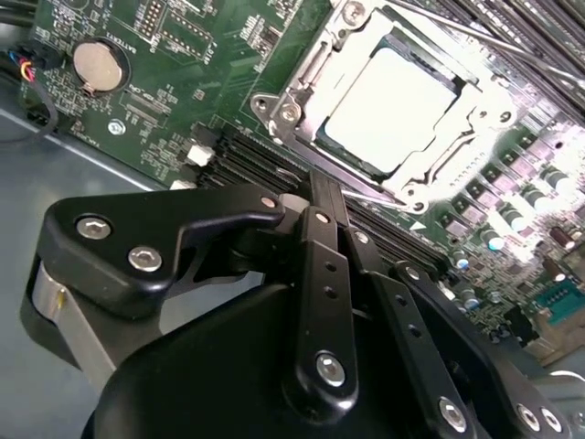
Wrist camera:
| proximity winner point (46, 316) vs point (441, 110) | point (46, 316) |
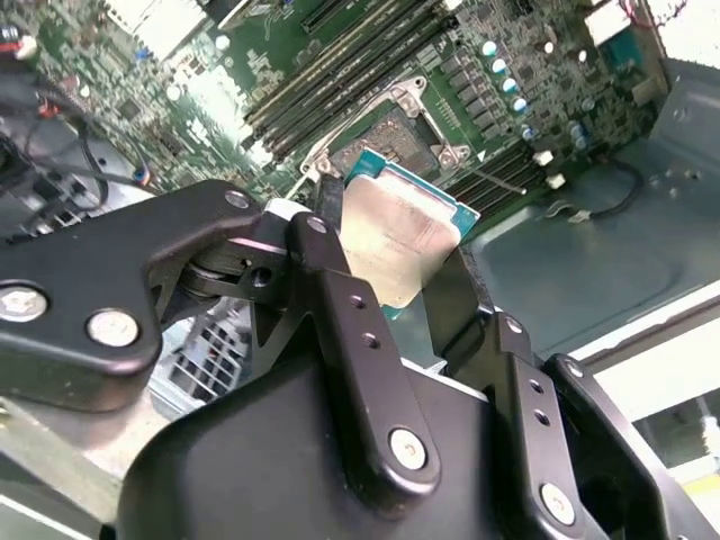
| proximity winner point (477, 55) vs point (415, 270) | point (415, 270) |
